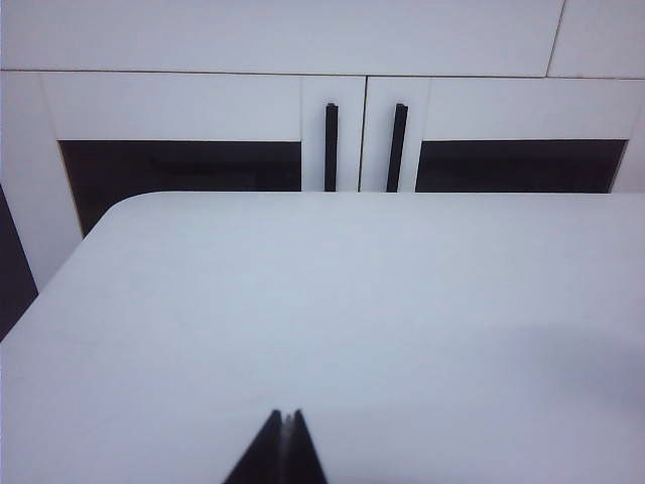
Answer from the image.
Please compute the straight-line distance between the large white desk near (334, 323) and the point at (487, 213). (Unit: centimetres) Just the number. 24.1
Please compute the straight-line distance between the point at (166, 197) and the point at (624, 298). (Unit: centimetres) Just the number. 42.5
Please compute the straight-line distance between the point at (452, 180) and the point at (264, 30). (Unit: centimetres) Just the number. 27.6
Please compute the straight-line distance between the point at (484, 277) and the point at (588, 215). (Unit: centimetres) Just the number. 18.7
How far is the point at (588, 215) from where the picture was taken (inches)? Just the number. 18.7
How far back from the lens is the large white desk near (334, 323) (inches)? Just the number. 12.2
